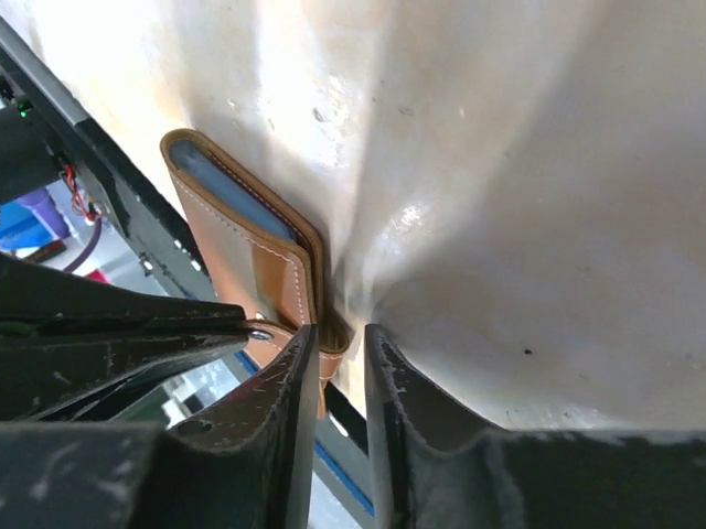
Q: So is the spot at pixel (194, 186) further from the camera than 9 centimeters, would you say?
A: yes
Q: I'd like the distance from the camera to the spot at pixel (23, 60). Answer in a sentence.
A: Relative to the camera, the spot at pixel (23, 60) sits at a depth of 34.9 centimeters.
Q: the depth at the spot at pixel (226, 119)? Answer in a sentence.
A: The spot at pixel (226, 119) appears at a camera distance of 14.6 centimeters.
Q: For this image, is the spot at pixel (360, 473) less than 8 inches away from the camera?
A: no
